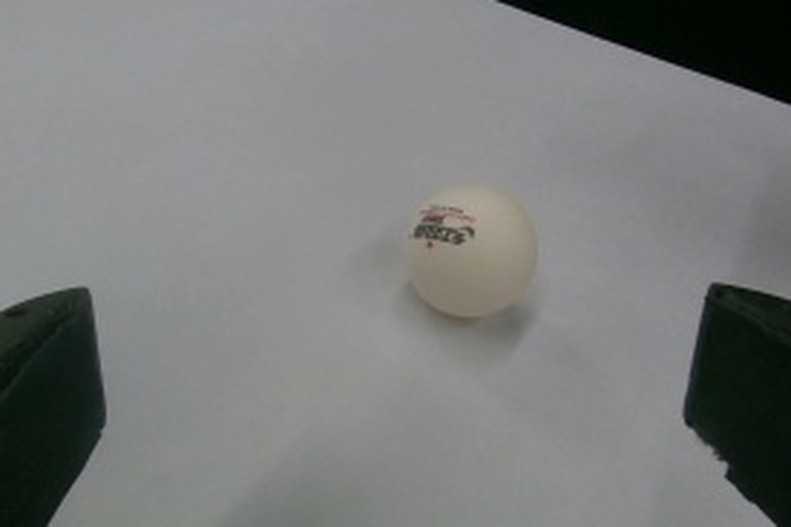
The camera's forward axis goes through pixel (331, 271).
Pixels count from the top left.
Compute the position of the ping-pong ball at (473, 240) relative to the camera in inches. Axis convention: x right, y down, z forward.
1.5, -0.3, 6.8
